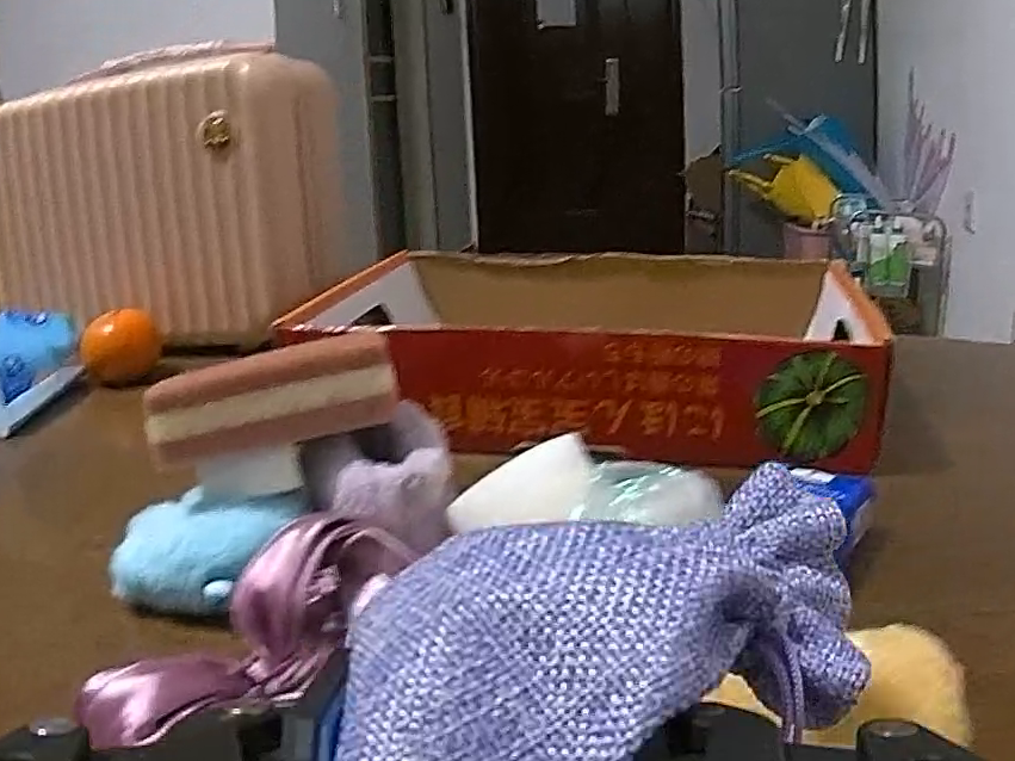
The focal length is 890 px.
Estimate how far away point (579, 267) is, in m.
0.654
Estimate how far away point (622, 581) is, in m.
0.114
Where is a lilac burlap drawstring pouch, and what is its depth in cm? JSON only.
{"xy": [514, 669], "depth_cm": 10.5}
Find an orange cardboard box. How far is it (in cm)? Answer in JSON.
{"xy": [699, 362], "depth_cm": 43.1}
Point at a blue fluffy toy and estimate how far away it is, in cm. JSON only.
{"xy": [183, 556], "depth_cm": 33.3}
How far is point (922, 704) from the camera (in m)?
0.189
